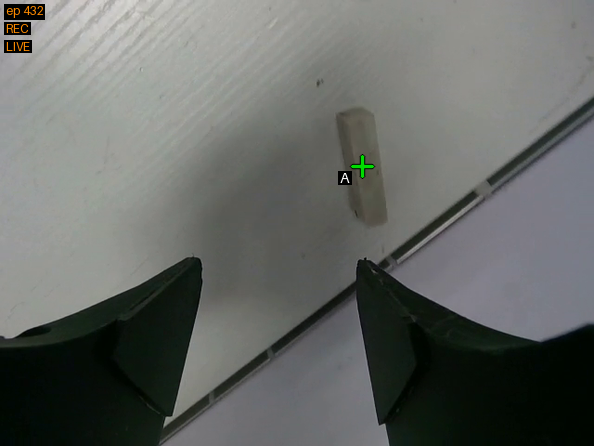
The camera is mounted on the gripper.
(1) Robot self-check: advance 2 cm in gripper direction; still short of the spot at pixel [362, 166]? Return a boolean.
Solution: true
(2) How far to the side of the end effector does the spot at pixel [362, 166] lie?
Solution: 3.7 cm to the right
